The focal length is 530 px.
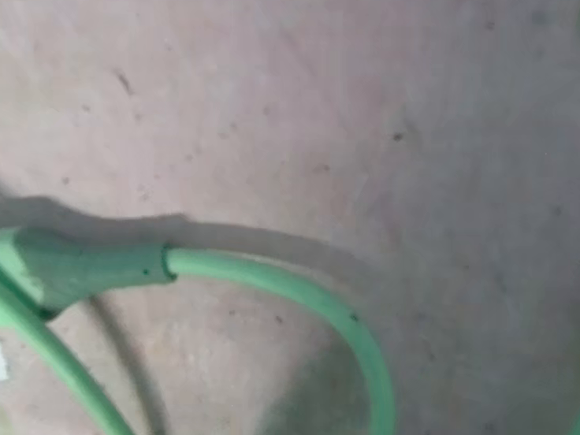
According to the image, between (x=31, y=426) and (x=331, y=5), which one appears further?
(x=31, y=426)

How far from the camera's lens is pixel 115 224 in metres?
0.09

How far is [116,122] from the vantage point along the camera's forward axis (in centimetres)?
8.2

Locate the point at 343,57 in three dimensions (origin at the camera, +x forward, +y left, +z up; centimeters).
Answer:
(7.3, -0.8, 2.0)

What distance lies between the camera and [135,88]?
0.08 metres

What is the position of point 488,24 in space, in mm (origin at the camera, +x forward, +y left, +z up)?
(68, -26, 23)

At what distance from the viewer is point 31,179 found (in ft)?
0.28

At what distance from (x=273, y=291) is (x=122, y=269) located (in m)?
0.02

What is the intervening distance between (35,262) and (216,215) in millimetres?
29

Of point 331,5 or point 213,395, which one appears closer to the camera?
point 331,5

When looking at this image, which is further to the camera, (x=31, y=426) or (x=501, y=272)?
(x=31, y=426)

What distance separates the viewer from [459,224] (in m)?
0.07

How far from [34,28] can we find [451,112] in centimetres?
6.1

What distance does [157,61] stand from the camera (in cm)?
7.8

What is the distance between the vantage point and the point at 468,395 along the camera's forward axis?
82 mm

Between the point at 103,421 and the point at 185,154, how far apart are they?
0.05 meters

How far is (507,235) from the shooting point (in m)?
0.07

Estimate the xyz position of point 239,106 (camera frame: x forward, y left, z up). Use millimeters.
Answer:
(77, 7, 15)

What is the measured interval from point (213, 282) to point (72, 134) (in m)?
0.03

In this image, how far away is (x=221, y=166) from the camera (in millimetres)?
80

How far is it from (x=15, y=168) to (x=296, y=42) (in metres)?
0.05
